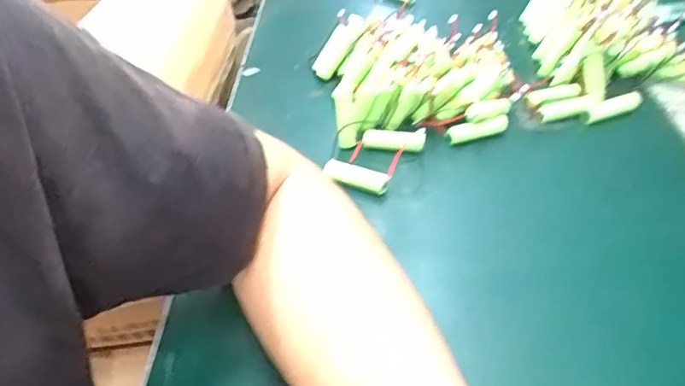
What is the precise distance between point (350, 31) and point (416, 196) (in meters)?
0.226

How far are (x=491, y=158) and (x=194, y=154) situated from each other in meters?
0.273

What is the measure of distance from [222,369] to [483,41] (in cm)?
38.5

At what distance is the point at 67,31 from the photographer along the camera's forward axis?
0.226 metres

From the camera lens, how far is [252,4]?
41.38 inches

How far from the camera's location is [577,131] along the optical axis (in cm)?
48.8

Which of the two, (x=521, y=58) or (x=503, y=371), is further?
(x=521, y=58)

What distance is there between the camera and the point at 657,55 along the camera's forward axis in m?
0.539

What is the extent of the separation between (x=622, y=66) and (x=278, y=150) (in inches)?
15.00

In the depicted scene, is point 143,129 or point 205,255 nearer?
point 143,129

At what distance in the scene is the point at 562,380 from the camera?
0.365 m

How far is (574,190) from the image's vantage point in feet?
1.398

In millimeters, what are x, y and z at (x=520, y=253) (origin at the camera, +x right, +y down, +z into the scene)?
(124, 42, 398)

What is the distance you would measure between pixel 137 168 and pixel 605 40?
0.459 metres

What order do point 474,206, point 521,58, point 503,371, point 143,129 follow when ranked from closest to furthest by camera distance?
point 143,129, point 503,371, point 474,206, point 521,58

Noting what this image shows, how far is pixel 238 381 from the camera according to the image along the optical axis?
0.327m

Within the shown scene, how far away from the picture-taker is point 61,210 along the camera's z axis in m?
0.225

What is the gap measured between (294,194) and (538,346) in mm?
193

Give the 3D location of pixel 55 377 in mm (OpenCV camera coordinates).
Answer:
(-130, 84, 257)

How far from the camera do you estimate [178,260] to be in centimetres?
29.1

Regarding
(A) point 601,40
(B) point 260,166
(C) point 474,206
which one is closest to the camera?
(B) point 260,166

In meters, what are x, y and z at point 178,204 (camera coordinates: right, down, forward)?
(-0.077, 0.005, 0.268)

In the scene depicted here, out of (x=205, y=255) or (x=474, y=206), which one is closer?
(x=205, y=255)
